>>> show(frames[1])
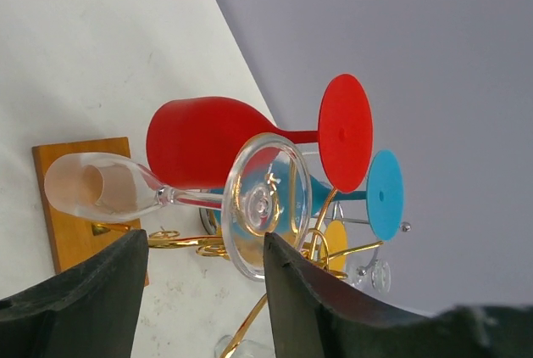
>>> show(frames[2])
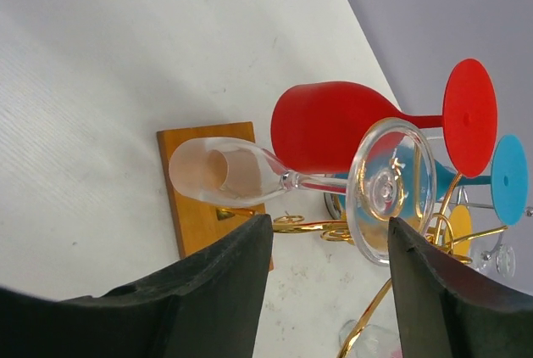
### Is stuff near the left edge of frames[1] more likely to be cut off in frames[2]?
no

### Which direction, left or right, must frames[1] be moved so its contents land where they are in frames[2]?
right

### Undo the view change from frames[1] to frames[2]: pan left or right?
right

